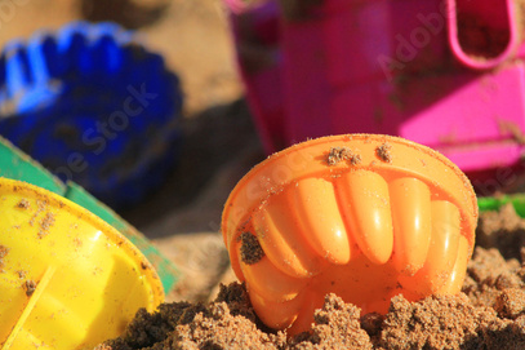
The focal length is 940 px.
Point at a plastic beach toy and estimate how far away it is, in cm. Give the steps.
Position in the image: (348, 225)
Endpoints: (227, 246), (475, 207)
Size in the image = √((475 − 227)² + (246 − 207)²) = 251 px
Actual size ≈ 8.3 cm
Depth = focal length × actual size / size in the image = 940 × 8.3 / 251 = 31.1 cm
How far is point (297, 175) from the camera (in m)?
0.31
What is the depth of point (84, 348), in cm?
33.9
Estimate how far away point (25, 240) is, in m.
0.34
